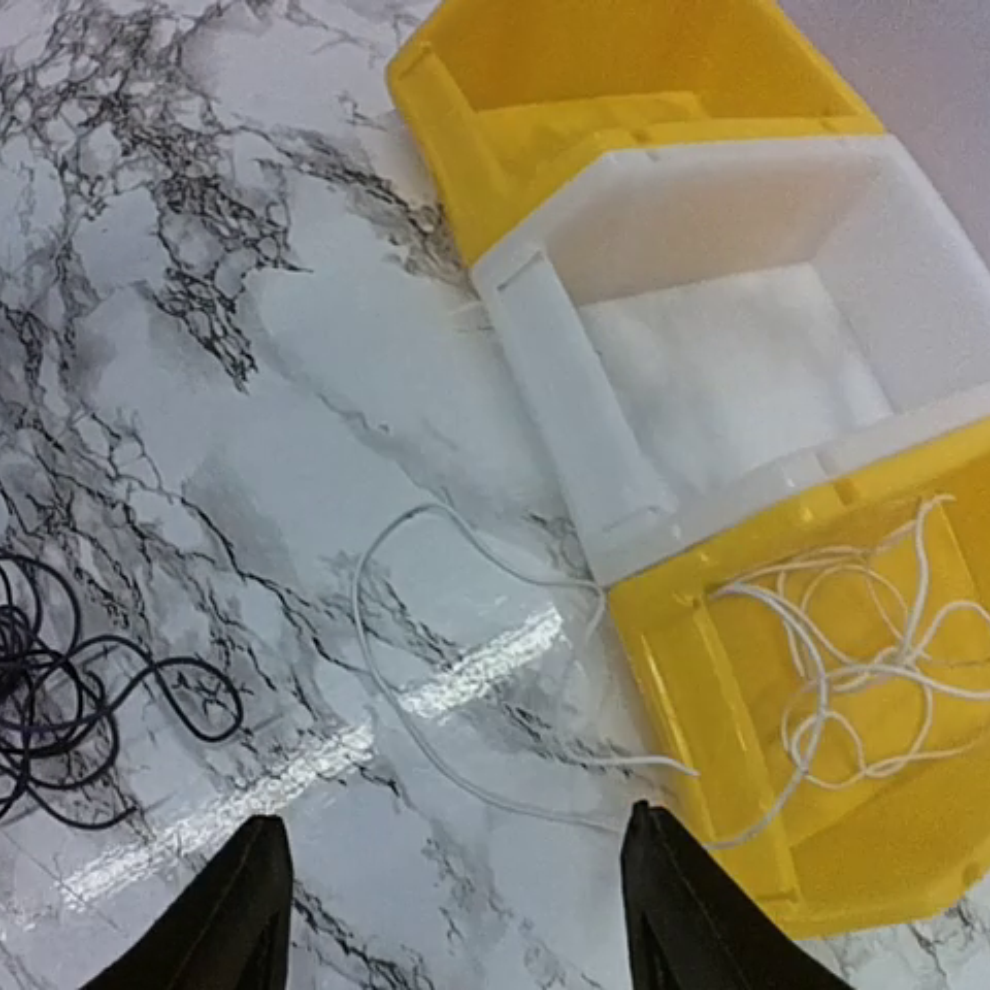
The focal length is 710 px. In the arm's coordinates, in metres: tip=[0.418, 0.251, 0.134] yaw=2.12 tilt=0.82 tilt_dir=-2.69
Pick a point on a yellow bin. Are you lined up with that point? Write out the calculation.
Yellow bin: at (514, 91)
Where the gripper would land, going straight down: (418, 793)
Gap right in the image ≈ 0.042 m
Gap up in the image ≈ 0.298 m
Image right, in the arm's axes = (cos(yaw), sin(yaw)) = (cos(2.12), sin(2.12)) = (-0.522, 0.853)
Image up, in the arm's axes = (-sin(yaw), cos(yaw)) = (-0.853, -0.522)
Move = gap right · image right + gap up · image up = 0.042 · (-0.522, 0.853) + 0.298 · (-0.853, -0.522) = (-0.276, -0.120) m
New position = tip + move = (0.418, 0.251) + (-0.276, -0.120) = (0.142, 0.131) m
Distance to move = √((-0.276)² + (-0.120)²) = 0.301 m
Lined up (within 0.02 m)? 0.301 ≥ 0.02, so no
